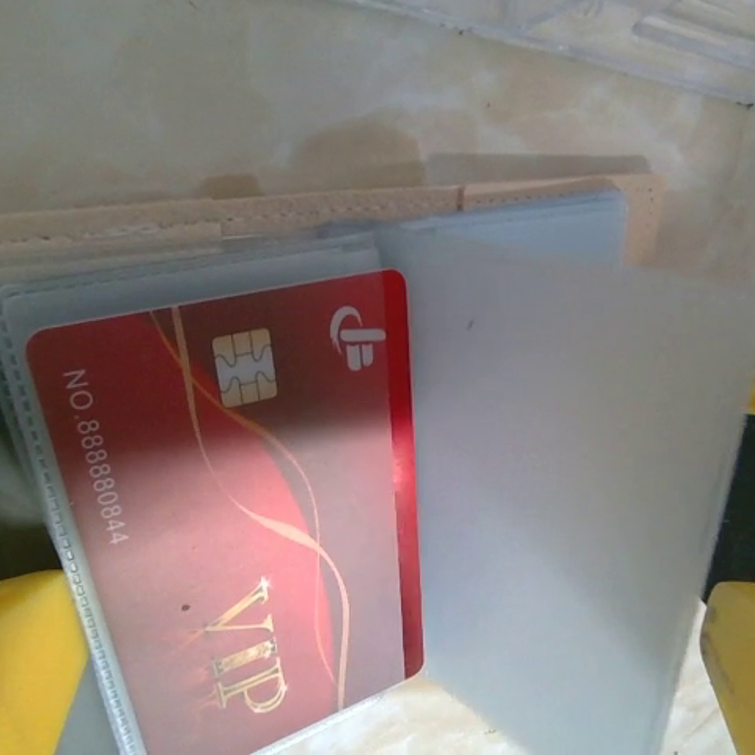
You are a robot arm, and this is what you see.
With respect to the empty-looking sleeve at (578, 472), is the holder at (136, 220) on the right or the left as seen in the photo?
left
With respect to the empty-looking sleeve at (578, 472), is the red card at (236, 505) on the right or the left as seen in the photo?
left
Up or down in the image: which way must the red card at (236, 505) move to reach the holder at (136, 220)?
up
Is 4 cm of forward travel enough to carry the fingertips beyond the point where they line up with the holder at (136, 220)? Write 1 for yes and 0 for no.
1
